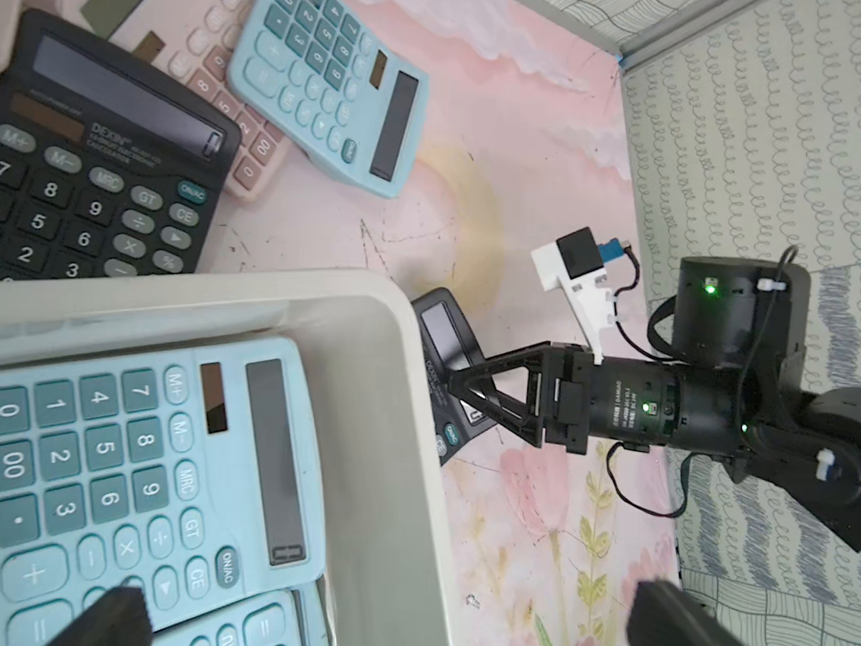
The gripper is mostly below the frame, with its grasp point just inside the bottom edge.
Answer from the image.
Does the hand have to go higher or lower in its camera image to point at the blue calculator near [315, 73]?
up
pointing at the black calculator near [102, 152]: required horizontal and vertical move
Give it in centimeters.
left 15.8 cm / up 3.9 cm
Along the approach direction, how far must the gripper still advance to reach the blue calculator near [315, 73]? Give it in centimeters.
approximately 34.2 cm
